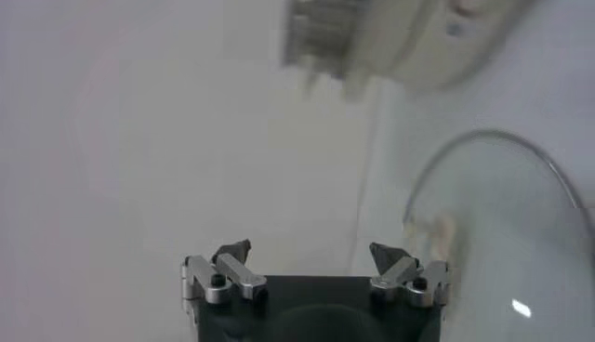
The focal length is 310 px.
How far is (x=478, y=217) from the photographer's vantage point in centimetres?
32.3

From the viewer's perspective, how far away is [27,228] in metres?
0.710

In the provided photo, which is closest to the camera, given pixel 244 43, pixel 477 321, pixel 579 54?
pixel 579 54

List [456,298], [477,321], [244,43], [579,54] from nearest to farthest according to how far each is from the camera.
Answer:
[579,54] < [477,321] < [456,298] < [244,43]

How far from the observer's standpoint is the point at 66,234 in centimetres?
71.0

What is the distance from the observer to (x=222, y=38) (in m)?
0.681

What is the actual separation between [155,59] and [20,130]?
0.352m

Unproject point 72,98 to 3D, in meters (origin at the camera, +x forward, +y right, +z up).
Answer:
(0.690, -0.517, 0.169)

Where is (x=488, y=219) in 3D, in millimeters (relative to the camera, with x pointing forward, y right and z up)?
(307, 192, -48)

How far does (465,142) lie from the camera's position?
35.9cm

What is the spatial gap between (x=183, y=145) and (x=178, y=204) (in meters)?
0.137

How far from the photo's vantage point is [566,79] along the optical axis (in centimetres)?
24.1

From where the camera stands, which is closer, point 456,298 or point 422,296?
point 422,296

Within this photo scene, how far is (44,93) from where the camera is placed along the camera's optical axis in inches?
27.07

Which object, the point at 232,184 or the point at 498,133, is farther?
the point at 232,184

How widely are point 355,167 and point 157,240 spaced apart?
0.490 m

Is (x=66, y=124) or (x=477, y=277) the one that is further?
(x=66, y=124)

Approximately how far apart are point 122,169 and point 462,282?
70.2 cm

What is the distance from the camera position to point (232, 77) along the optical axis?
0.687 metres

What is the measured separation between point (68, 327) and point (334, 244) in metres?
0.669

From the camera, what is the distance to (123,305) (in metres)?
0.722

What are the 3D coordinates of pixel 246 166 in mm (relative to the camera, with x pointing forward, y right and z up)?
(701, -119, 13)

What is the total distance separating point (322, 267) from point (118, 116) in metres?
0.583
